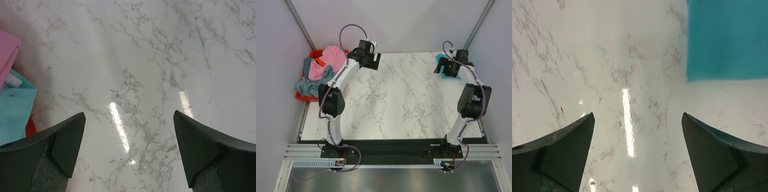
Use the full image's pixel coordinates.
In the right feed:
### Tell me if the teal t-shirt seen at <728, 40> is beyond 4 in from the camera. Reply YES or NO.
YES.

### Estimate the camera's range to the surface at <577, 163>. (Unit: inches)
4.3 in.

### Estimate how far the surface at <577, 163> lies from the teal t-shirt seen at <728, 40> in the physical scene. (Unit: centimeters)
22.0 cm.

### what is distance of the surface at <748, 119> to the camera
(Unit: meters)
0.211 m.

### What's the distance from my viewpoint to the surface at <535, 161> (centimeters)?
6.7 cm.

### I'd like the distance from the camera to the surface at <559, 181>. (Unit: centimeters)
8.6 cm.

